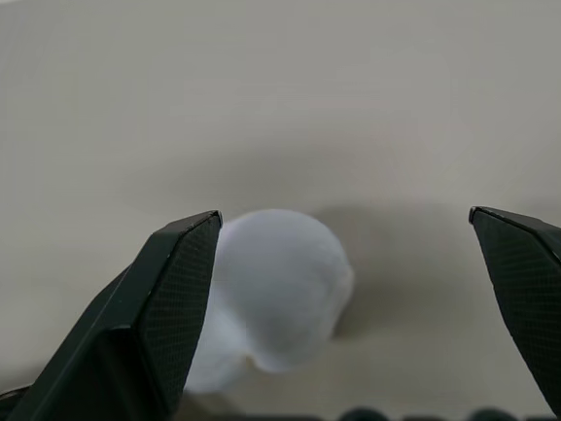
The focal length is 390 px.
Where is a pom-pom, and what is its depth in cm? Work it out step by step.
Position in the image: (273, 290)
Endpoints: (261, 370), (297, 212)
Size in the image = √((297 − 261)² + (370 − 212)²) = 162 px
True size ≈ 4.6 cm
Distance from the camera = focal length × true size ÷ size in the image = 390 × 4.6 ÷ 162 = 11.1 cm
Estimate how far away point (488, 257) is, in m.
0.096
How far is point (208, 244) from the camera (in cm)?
9.6
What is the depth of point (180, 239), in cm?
7.7
